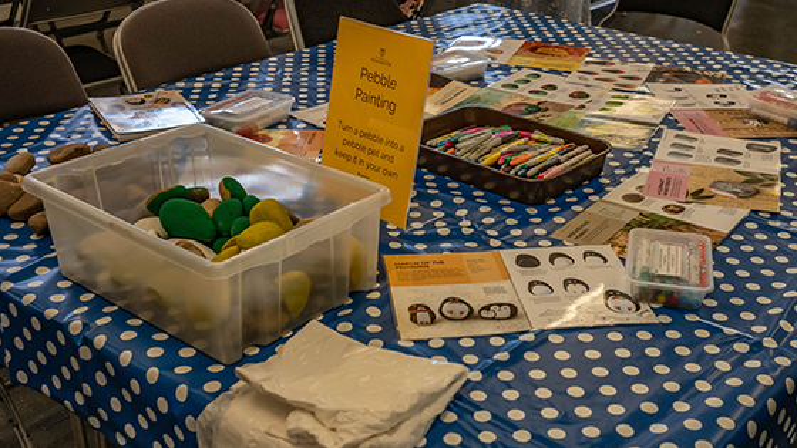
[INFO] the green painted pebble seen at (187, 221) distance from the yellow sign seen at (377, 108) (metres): 0.3
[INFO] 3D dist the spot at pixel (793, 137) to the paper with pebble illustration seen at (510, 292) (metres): 0.8
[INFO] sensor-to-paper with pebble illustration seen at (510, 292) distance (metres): 1.3
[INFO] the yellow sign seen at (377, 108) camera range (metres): 1.4
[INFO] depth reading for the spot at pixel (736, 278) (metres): 1.3
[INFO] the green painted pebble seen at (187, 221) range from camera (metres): 1.2
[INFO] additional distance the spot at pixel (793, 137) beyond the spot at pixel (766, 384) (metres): 0.7
